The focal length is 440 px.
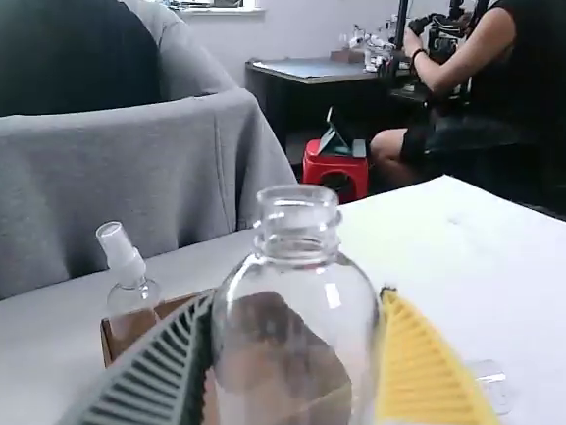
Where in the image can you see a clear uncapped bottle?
(296, 328)

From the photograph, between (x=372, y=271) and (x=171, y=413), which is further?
(x=372, y=271)

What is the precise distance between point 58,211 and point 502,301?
44.2 centimetres

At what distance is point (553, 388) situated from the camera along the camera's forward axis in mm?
338

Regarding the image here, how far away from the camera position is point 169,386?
86 mm

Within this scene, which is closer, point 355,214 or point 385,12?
point 355,214

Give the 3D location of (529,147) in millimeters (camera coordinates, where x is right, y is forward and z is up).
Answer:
(670, 1228, 176)

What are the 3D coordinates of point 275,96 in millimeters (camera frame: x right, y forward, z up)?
(-39, 2178, 569)

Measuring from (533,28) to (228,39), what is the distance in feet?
4.534

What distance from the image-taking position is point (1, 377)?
1.240 ft

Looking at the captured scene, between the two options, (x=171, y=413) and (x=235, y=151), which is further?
(x=235, y=151)

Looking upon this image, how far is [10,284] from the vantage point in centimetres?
45.4

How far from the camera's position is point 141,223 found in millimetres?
496

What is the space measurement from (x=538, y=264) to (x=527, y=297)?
0.216 ft

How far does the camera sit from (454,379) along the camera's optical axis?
0.087 m

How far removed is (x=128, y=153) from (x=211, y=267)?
155 mm

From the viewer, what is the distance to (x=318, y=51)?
93.25 inches

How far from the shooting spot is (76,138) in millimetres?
424
